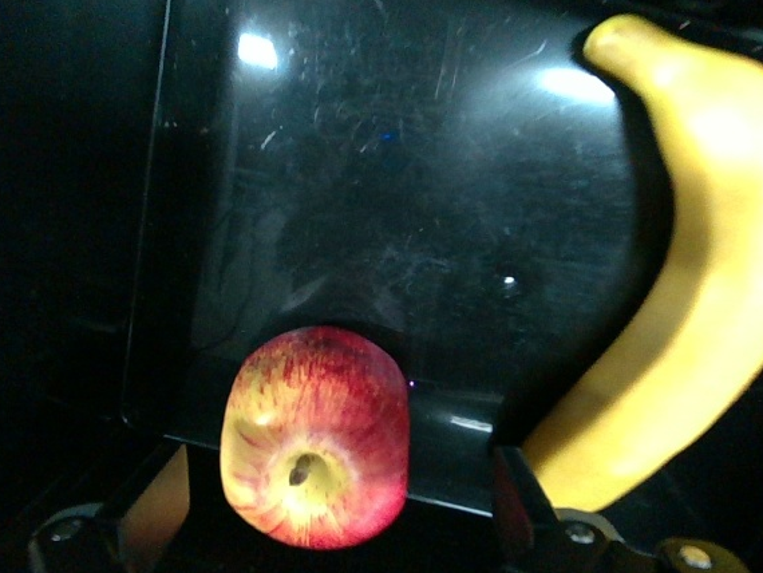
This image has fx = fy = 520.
Q1. would the speckled red apple located at x=317, y=438 be more than 6 inches across
A1. Nope

Q2. How far away does the banana located at x=703, y=288 sit from the point where this was shot? (Unit: inches) Tell me briefly.
A2. Approximately 6.8 inches.

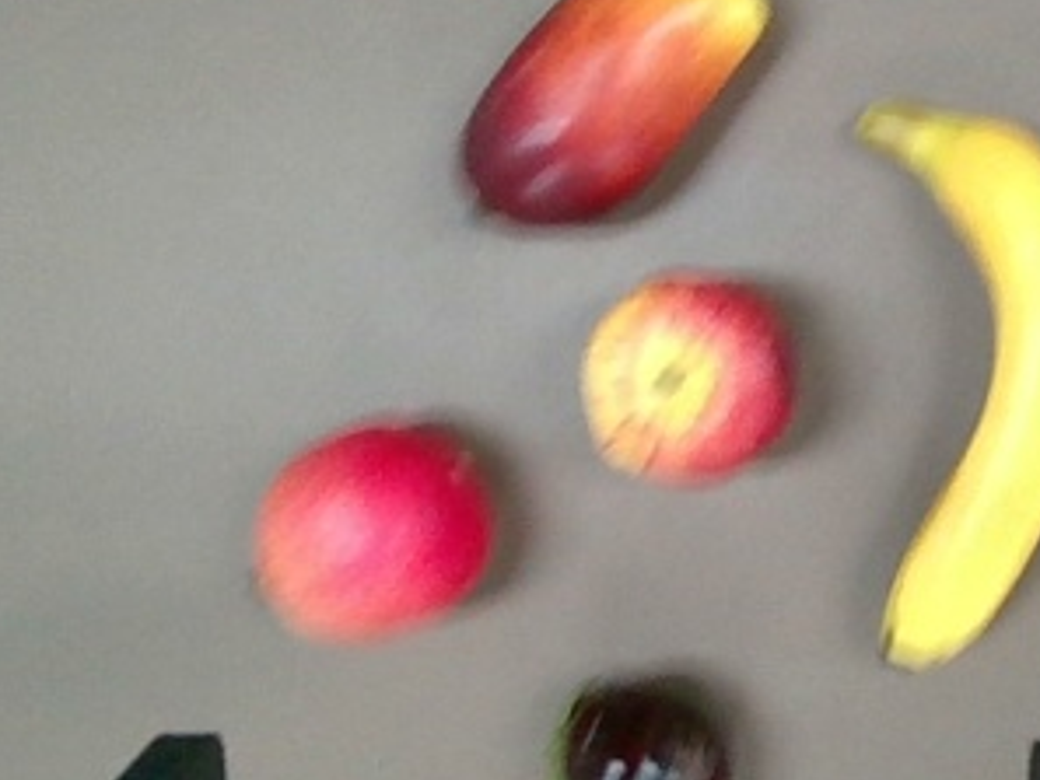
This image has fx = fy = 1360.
Q3. would the plain red fruit located at x=376, y=526 be more than 1 inch across
A3. Yep

Q4. How far away does the yellow banana located at x=1010, y=386 sit from the point where this was shot? (Unit: inches) Tell me briefly.
A4. Approximately 17.3 inches.

